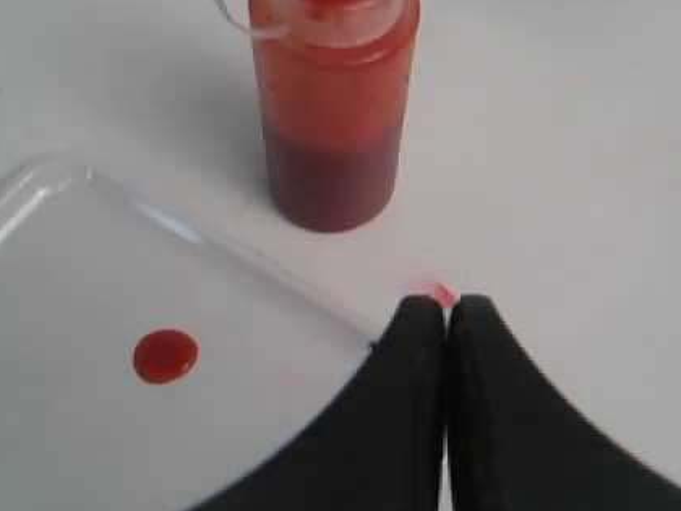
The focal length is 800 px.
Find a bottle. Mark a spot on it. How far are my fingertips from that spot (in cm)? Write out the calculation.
Where the fingertips would meet: pixel (444, 397), depth ≈ 12.0 cm
Bottle: pixel (331, 0), depth ≈ 29.3 cm
Forward = object depth - fingertip depth = 29.3 - 12.0 = 17.3 cm
Right of the fingertips ≈ -3.9 cm
Down from the fingertips ≈ -9.7 cm
Straight-line distance = √(forward² + right² + down²) = √(17.3² + (-3.9)² + (-9.7)²) = 20.2 cm
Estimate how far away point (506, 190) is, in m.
0.460
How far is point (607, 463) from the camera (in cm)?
7.2
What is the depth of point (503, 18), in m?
0.523
